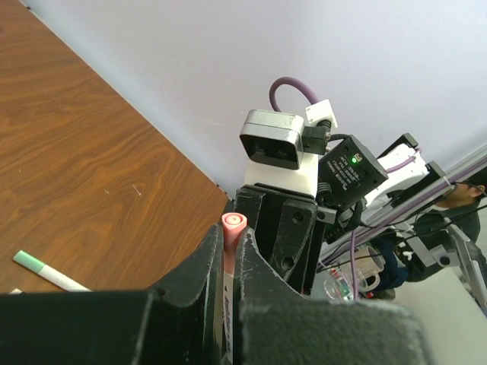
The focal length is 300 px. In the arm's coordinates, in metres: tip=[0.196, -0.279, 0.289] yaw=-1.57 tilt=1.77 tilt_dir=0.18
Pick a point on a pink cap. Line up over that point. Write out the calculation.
Pink cap: at (233, 232)
Where the gripper would land: (231, 233)
Gap right in the image ≈ -0.006 m
Gap up in the image ≈ -0.009 m
Image right, in the arm's axes = (cos(yaw), sin(yaw)) = (cos(-1.57), sin(-1.57)) = (0.001, -1.000)
Image up, in the arm's axes = (-sin(yaw), cos(yaw)) = (1.000, 0.001)
Move = gap right × image right + gap up × image up = -0.006 × (0.001, -1.000) + (-0.009) × (1.000, 0.001) = (-0.009, 0.006) m
Goal = tip + move = (0.196, -0.279) + (-0.009, 0.006) = (0.187, -0.273) m
Distance to move = √((-0.009)² + 0.006²) = 0.011 m
Lined up before the move (within 0.02 m)? 0.011 < 0.02, so yes
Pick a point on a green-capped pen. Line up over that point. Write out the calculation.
Green-capped pen: at (46, 271)
Where the gripper would land: (231, 233)
Gap right in the image ≈ -0.052 m
Gap up in the image ≈ 0.119 m, after correcting for the viewing angle (in raw pixels, the point is below the landing spot)
Image right, in the arm's axes = (cos(yaw), sin(yaw)) = (cos(-1.57), sin(-1.57)) = (0.001, -1.000)
Image up, in the arm's axes = (-sin(yaw), cos(yaw)) = (1.000, 0.001)
Move = gap right × image right + gap up × image up = -0.052 × (0.001, -1.000) + 0.119 × (1.000, 0.001) = (0.119, 0.052) m
Goal = tip + move = (0.196, -0.279) + (0.119, 0.052) = (0.315, -0.227) m
Distance to move = √(0.119² + 0.052²) = 0.130 m
Lined up before the move (within 0.02 m)? 0.130 ≥ 0.02, so no
